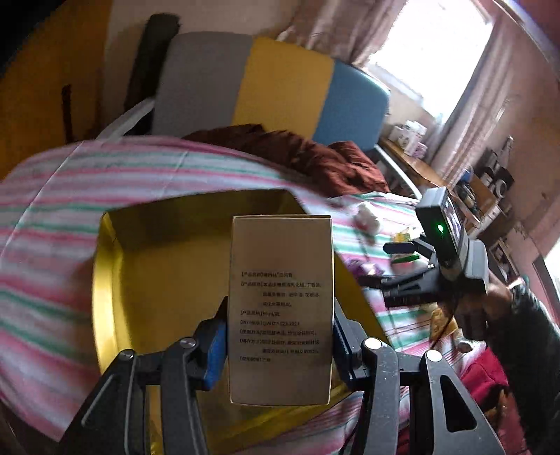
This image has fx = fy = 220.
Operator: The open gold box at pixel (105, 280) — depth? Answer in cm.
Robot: ~18.5 cm
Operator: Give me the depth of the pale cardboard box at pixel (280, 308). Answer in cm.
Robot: ~9.6 cm
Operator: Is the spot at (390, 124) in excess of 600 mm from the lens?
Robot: yes
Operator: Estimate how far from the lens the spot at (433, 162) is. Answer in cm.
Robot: ~135.4 cm
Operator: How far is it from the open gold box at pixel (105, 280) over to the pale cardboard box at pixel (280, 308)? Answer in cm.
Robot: ~21.7 cm
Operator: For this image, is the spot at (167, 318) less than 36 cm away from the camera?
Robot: yes
